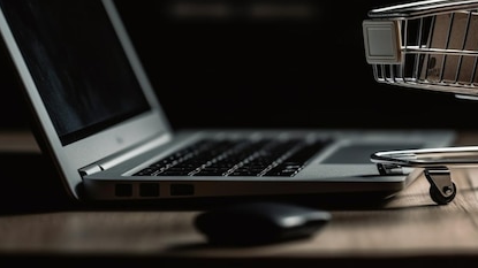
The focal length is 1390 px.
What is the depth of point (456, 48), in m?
0.93
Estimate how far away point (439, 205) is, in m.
0.92
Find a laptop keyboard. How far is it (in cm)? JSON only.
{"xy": [237, 159], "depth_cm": 102.3}
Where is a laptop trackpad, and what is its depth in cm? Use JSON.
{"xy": [363, 152], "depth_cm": 109.0}
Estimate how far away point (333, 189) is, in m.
0.90
